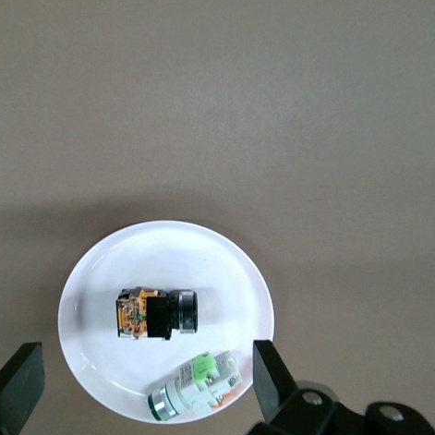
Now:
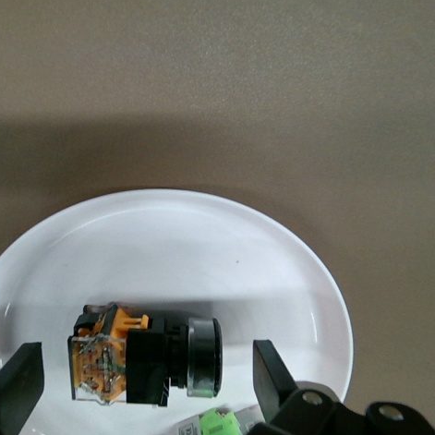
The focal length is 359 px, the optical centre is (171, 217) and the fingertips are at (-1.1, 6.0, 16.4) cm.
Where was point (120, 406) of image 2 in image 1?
[144, 340]
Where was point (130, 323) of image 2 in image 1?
[148, 294]
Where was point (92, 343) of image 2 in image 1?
[128, 302]
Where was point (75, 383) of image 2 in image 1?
[119, 327]
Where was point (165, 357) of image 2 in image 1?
[167, 310]
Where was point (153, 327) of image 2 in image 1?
[160, 295]
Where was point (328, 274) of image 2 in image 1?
[254, 266]
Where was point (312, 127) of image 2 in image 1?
[237, 186]
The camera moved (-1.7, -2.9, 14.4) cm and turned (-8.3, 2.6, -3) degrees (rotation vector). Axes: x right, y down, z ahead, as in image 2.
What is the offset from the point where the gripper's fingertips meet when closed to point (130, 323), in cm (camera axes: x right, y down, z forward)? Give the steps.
Match in image 1: (148, 294)
Lens distortion: small
Corrected for the turn = (148, 294) rotated by (8.3, -2.6, 3) degrees = (130, 239)
Shift in y = 239 - 323 = -84 px
Pixels from centre = 239 - 217 = 22 px
Depth = (focal length × move down - pixels from centre × move ahead) / shift = (359 × (-2.9) - 22 × 14.4) / (-84) = (-1041.1 - 316.8) / (-84) = -1357.9 / (-84) = 16.2 cm
Right of the camera = (x - centre x) × depth / focal length = (130 - 171) × 16.2 / 359 = -1.9 cm
Down from the camera = (y - centre y) × depth / focal length = (323 - 217) × 16.2 / 359 = 4.8 cm
From the fingertips = (right, down, depth) - fingertips = (-1.9, 4.8, 16.2) - (-1.1, 6.0, 16.4) = (-0.8, -1.2, -0.2) cm
Would the fingertips close on that exact spot? maybe
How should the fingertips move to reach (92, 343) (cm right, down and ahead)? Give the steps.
Match in image 1: (128, 302)
Lens distortion: small
Corrected for the turn = (128, 302) rotated by (8.3, -2.6, 3) degrees = (110, 246)
Shift in y = 246 - 343 = -97 px
Pixels from centre = 246 - 217 = 29 px
Depth = (focal length × move down - pixels from centre × move ahead) / shift = (359 × (-2.9) - 29 × 14.4) / (-97) = (-1041.1 - 417.6) / (-97) = -1458.7 / (-97) = 15.0 cm
Right of the camera = (x - centre x) × depth / focal length = (92 - 171) × 15.0 / 359 = -3.3 cm
Down from the camera = (y - centre y) × depth / focal length = (343 - 217) × 15.0 / 359 = 5.3 cm
From the fingertips = (right, down, depth) - fingertips = (-3.3, 5.3, 15.0) - (-1.1, 6.0, 16.4) = (-2.2, -0.7, -1.4) cm
Would the fingertips close on that exact spot? maybe
